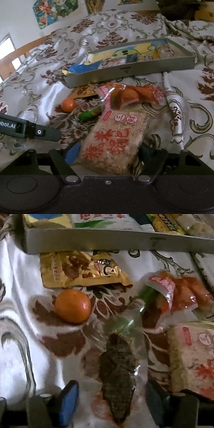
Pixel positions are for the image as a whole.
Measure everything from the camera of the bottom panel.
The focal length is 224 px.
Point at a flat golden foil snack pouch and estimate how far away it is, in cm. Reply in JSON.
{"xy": [82, 269], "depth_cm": 24.3}
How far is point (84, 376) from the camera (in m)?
0.171
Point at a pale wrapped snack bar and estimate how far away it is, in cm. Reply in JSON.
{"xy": [188, 217], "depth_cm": 34.9}
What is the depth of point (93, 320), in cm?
22.1
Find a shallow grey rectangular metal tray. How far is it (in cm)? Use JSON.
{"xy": [125, 244], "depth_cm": 27.7}
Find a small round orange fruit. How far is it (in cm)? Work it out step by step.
Pixel: (73, 306)
Endpoints: (54, 300), (91, 312)
Apparent span = sqrt((91 - 54)^2 + (312 - 300)^2) = 39 px
Physical span ≈ 3.7 cm
Depth = focal length * physical span / apparent span = 224 * 3.7 / 39 = 21.3 cm
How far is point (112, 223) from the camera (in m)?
0.295
